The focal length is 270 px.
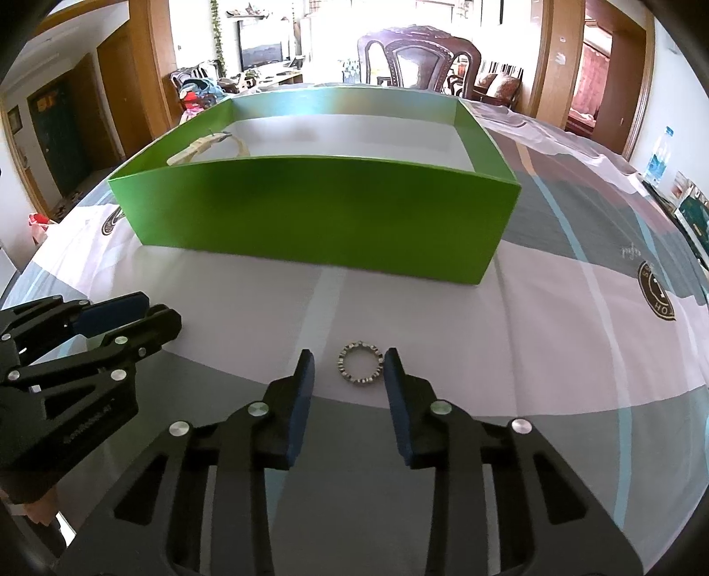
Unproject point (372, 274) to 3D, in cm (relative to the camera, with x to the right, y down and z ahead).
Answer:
(1.3, -0.9, 16.6)

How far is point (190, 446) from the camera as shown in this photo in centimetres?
5.7

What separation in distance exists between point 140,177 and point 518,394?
26.2cm

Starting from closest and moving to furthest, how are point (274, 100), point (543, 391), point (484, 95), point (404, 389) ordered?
point (404, 389)
point (543, 391)
point (274, 100)
point (484, 95)

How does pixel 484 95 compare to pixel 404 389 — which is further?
pixel 484 95

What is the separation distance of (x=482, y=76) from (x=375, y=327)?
11.464 feet

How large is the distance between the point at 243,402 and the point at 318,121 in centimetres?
29.4

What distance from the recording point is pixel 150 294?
0.158 m

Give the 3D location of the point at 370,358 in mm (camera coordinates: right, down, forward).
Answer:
(10, 34, 132)

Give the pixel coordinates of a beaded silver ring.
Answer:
(360,363)

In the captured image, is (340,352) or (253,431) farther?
(340,352)

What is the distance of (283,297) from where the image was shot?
15.6 centimetres

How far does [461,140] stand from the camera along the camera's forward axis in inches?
8.54

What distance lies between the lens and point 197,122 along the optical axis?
21.9 centimetres

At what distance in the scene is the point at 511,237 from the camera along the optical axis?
0.190m

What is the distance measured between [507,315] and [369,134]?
9.59 inches

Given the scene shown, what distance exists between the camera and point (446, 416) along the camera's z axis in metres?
0.072

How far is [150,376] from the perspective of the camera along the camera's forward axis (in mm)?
121
